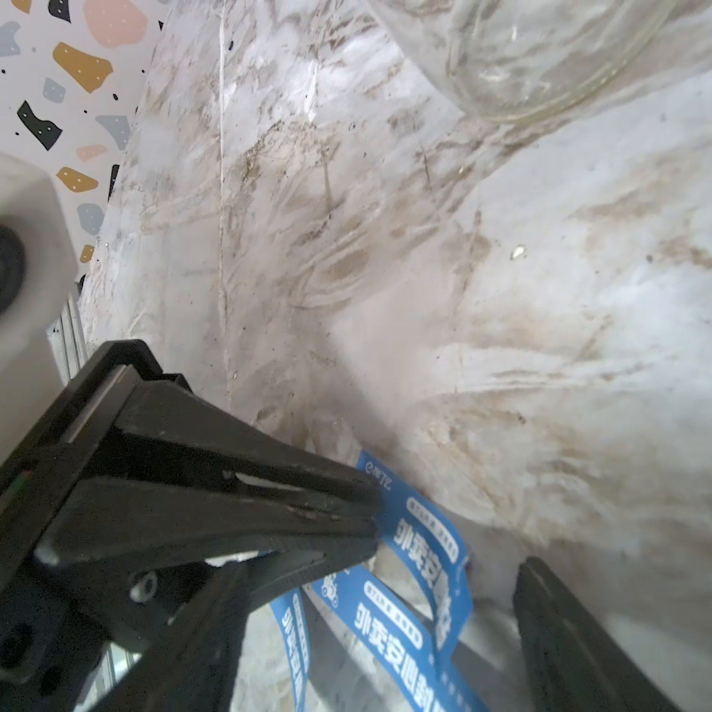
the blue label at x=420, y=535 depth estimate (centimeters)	11.7
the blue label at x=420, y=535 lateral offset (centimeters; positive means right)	+1.0
